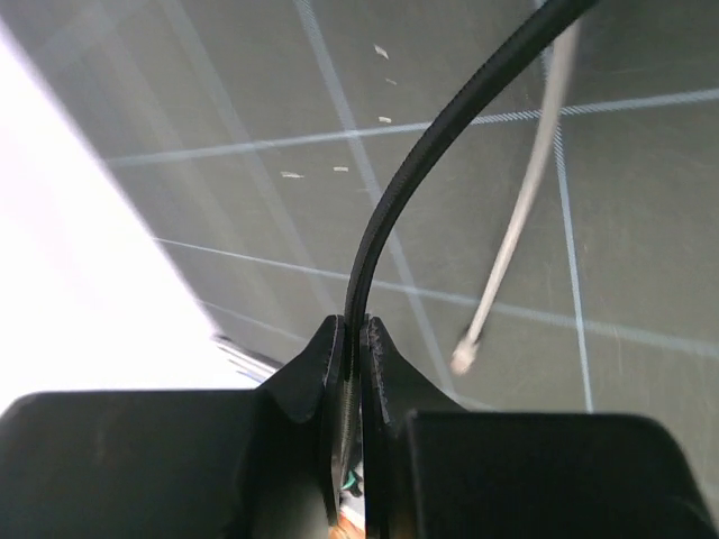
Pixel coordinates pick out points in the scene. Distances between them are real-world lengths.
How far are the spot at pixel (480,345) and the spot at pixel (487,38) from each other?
18.3 cm
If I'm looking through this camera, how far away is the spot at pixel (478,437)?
3.2 cm
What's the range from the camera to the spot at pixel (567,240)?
19.1 cm
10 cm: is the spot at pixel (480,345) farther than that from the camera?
yes
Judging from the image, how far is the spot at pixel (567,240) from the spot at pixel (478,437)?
18.0 cm
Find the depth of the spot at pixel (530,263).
21.1 cm
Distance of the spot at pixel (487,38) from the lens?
15.7 cm
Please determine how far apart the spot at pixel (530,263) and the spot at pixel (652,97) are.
9.1 cm
